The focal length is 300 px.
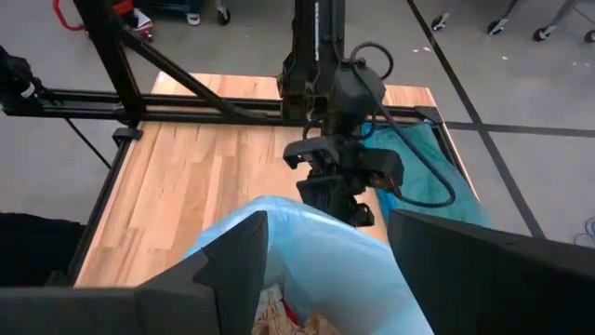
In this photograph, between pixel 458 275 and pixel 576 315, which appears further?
pixel 458 275

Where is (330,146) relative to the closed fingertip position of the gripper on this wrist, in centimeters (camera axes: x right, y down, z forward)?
(2.4, -4.3, 22.0)

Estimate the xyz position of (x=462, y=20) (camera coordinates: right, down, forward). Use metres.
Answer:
(1.558, -1.413, 2.846)

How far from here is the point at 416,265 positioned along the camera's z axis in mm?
84

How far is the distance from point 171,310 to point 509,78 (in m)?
2.96

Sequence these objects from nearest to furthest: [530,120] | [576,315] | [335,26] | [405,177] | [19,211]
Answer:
[576,315] → [335,26] → [405,177] → [19,211] → [530,120]

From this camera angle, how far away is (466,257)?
67 mm

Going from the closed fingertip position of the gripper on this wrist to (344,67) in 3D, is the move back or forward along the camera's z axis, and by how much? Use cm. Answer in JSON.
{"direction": "forward", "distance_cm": 27.5}

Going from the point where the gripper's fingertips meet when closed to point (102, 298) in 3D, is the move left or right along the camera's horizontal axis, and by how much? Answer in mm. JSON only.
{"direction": "left", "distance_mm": 35}

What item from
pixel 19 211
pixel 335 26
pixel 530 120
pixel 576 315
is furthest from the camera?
pixel 530 120

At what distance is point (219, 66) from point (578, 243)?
7.538ft

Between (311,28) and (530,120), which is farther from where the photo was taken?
(530,120)

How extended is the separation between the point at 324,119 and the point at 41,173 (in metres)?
1.62

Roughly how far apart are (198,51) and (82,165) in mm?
1089

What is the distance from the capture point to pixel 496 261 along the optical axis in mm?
60

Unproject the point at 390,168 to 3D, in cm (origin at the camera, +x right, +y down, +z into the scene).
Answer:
(10.9, 0.0, 36.1)

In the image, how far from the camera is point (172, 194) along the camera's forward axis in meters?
0.59

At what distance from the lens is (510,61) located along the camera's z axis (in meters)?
2.51

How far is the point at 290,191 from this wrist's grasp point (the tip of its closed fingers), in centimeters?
51.3

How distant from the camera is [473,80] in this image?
7.532ft

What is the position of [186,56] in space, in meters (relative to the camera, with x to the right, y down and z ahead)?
(-0.777, -0.778, 2.066)

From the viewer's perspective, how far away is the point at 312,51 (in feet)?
1.44

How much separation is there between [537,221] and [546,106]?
1106mm

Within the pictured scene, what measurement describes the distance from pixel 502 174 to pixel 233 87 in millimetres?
1681

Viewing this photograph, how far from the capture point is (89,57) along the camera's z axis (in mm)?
1925

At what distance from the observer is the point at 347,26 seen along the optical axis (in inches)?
101.13

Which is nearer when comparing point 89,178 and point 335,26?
point 335,26
